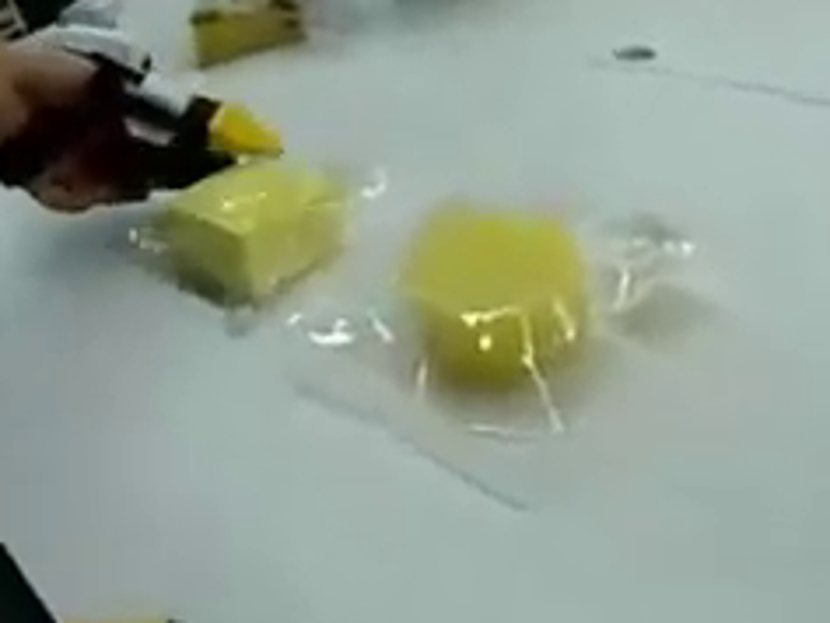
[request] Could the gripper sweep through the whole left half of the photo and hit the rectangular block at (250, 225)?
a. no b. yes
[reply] b
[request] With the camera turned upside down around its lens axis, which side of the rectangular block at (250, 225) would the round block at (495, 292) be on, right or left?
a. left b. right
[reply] a
